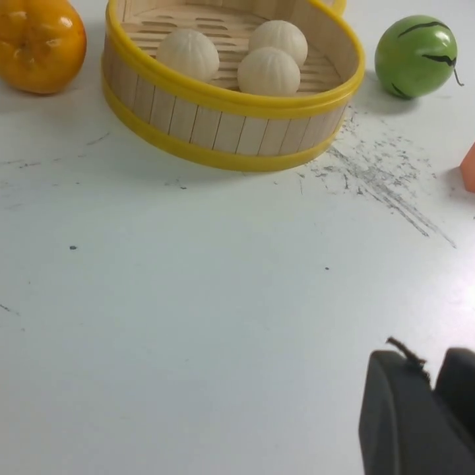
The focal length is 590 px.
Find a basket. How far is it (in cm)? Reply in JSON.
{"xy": [228, 129], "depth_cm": 45.1}
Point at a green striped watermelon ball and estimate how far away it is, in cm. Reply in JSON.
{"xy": [415, 48], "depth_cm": 55.0}
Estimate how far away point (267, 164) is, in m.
0.479
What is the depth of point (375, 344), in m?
0.384
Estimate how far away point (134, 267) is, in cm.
39.0
